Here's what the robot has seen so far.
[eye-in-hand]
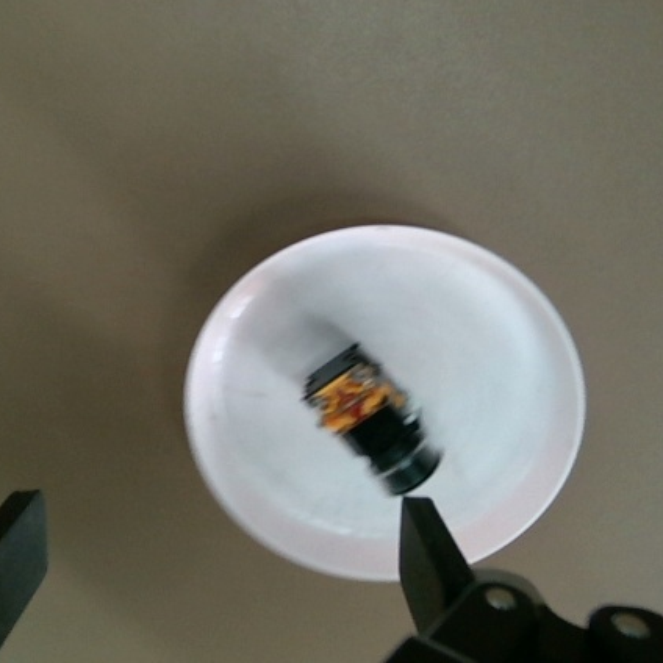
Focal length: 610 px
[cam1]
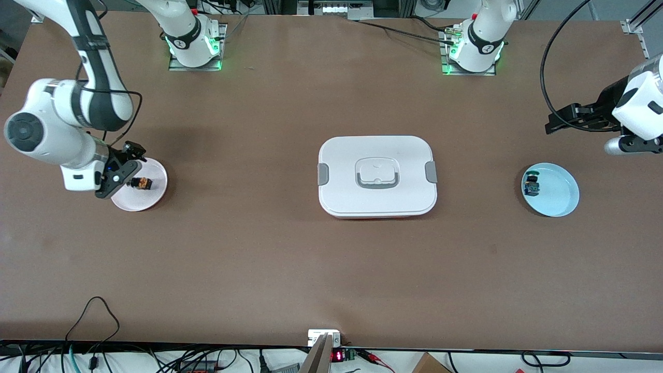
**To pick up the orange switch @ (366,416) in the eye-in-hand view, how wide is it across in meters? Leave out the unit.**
0.035

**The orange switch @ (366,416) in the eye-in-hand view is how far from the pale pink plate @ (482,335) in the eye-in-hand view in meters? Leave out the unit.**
0.067

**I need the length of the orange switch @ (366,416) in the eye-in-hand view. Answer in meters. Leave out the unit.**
0.069

